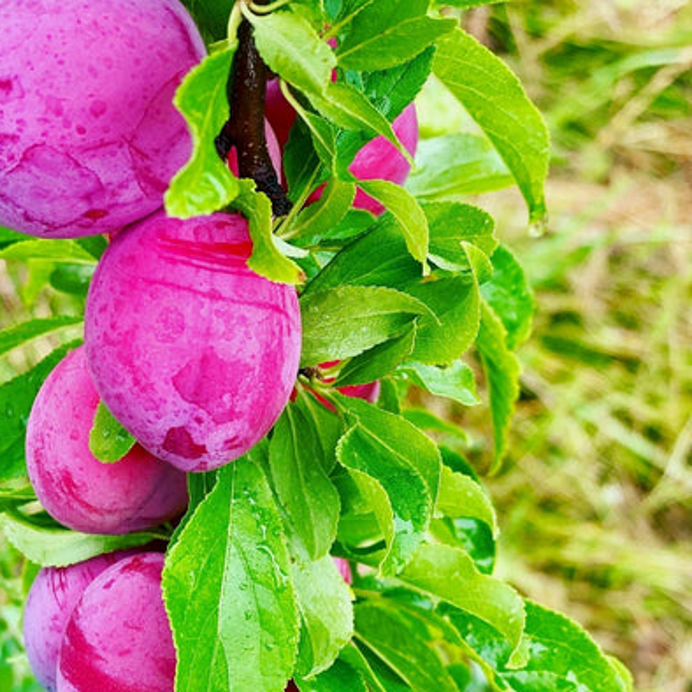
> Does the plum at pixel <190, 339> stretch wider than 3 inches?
No.
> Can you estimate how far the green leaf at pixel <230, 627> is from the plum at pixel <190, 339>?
~2.5 inches.
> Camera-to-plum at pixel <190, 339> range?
~12.2 inches.
